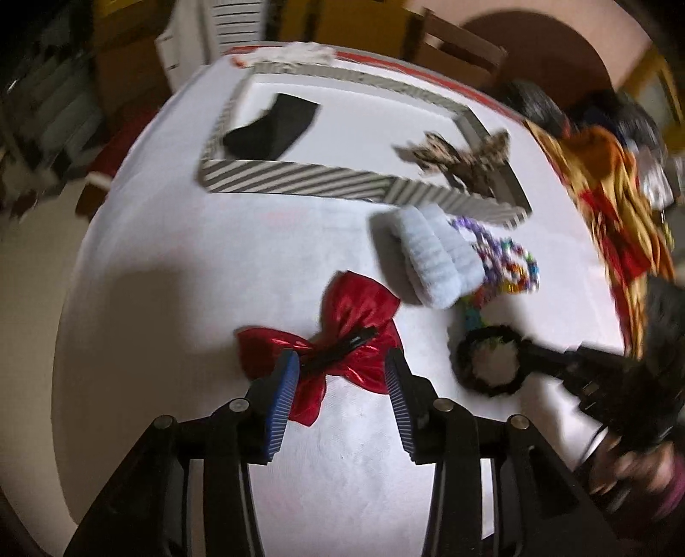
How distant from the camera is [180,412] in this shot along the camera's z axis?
5.07 inches

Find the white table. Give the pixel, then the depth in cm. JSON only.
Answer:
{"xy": [192, 278], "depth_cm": 16.3}

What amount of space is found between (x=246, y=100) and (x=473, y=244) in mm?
310

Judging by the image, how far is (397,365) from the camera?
10.1cm

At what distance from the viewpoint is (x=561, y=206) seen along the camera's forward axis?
357mm

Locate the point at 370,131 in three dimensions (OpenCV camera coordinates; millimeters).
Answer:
(32, -182, 268)

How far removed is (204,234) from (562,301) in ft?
1.305

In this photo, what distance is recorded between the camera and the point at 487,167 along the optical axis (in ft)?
0.928

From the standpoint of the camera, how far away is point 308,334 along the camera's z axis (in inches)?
6.62

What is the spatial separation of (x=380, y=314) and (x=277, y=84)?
338 mm

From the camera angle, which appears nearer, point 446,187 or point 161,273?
point 161,273

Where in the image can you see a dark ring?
(488, 362)

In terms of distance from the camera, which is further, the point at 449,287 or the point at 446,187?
the point at 446,187

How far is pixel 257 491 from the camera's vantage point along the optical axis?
12.1 cm

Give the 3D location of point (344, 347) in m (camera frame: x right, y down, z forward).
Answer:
(0.001, 0.035, 0.153)

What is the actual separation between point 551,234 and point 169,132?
526 mm

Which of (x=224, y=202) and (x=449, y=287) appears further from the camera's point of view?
(x=224, y=202)

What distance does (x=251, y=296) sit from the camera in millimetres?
169

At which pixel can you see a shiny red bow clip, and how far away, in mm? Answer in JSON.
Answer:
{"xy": [355, 308], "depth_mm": 168}

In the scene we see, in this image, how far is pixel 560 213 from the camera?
0.341 metres
